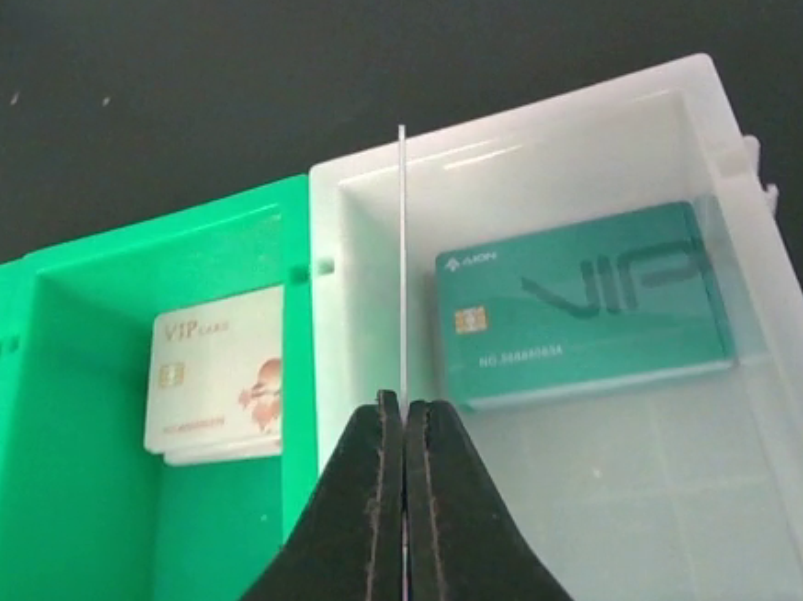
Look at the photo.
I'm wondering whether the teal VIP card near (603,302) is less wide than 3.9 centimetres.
no
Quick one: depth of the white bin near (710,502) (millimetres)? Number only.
210
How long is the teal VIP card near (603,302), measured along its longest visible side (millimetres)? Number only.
86
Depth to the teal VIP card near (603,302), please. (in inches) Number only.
8.9
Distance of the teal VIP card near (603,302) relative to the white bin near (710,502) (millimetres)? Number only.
65
